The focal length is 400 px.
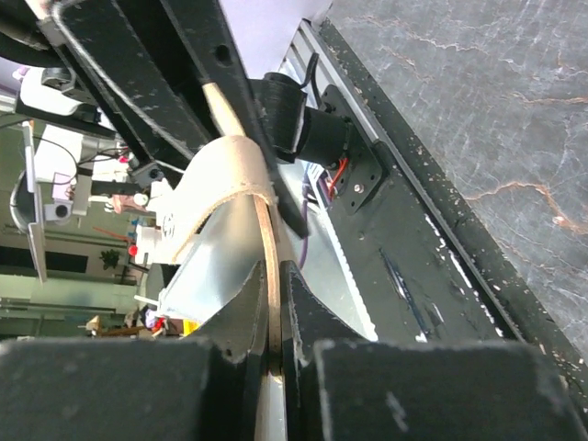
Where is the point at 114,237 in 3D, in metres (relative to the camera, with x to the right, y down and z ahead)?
(-2.214, 0.208, 4.795)

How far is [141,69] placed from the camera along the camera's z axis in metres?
0.15

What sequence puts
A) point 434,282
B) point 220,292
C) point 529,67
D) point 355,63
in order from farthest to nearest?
point 355,63
point 434,282
point 529,67
point 220,292

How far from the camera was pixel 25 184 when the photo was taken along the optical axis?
24.09 inches

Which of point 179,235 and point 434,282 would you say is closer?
point 179,235

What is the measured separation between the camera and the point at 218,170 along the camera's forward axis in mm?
108

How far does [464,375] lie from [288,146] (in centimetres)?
40.4

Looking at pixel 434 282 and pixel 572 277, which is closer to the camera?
pixel 572 277

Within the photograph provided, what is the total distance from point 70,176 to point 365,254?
0.64 metres

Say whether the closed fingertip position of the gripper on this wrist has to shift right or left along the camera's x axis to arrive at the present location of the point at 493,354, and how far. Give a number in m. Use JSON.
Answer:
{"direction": "right", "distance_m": 0.023}

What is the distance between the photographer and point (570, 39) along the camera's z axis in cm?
27.7

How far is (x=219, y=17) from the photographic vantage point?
157 mm

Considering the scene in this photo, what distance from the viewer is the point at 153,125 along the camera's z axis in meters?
0.15

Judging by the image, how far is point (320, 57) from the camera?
0.60 metres

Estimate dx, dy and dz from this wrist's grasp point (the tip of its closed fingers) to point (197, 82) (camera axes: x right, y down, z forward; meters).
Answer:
(-0.033, -0.074, 0.011)

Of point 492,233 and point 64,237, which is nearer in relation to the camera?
point 492,233

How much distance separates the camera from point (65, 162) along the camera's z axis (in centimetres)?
74.4

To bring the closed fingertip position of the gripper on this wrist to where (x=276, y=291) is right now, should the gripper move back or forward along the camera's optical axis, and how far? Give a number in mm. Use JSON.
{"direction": "back", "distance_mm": 36}

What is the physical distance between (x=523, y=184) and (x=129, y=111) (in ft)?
0.87

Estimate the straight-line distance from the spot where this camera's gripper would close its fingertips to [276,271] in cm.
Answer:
2.6

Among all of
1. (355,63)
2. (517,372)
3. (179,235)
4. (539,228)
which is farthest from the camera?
(355,63)

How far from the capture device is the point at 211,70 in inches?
6.18

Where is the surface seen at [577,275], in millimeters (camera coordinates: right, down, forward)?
(175, 34, 249)

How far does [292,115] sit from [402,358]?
1.333 ft

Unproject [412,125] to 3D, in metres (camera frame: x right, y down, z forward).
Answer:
(0.119, -0.095, 0.402)

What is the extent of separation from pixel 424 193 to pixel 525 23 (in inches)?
6.04

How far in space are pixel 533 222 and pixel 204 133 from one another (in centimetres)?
23.7
